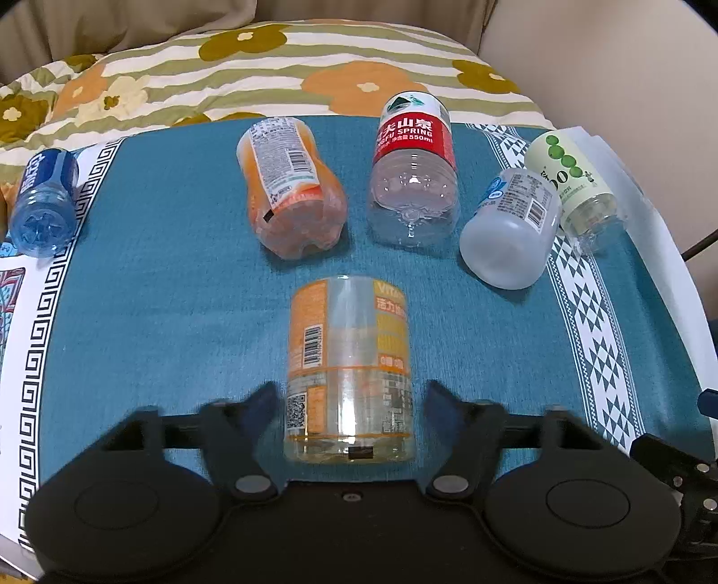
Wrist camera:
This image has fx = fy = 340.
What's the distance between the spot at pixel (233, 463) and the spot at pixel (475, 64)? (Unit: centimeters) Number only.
111.6
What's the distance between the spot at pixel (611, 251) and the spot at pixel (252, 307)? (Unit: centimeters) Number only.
32.8
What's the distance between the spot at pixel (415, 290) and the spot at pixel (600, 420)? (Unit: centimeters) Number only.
17.1
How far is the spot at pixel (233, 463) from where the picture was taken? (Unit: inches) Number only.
2.7
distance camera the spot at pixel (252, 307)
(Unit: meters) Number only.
0.198
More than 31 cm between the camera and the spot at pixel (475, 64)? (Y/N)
Y
